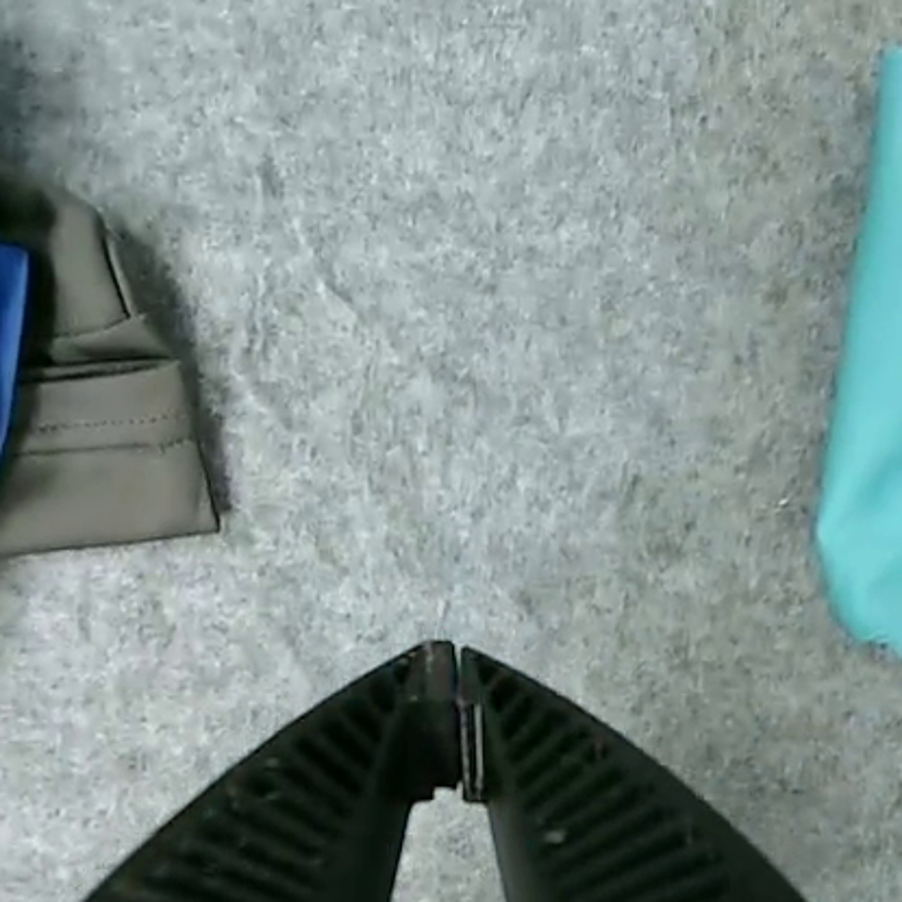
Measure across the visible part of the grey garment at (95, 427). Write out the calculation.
Actual span ≈ 7.6 cm
Edge pixels: (93, 544), (100, 221)
Apparent span = √((100 - 93)² + (544 - 221)²) = 323 px
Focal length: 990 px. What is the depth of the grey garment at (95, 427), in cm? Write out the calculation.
Depth = focal length × actual span / apparent span = 990 × 7.6 / 323 = 23.3 cm
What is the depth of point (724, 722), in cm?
26.4
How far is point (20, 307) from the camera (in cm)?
21.1
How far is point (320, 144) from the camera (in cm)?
23.0
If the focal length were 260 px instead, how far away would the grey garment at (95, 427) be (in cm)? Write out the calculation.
Depth = focal length × actual span / apparent span = 260 × 7.6 / 323 = 6.1 cm
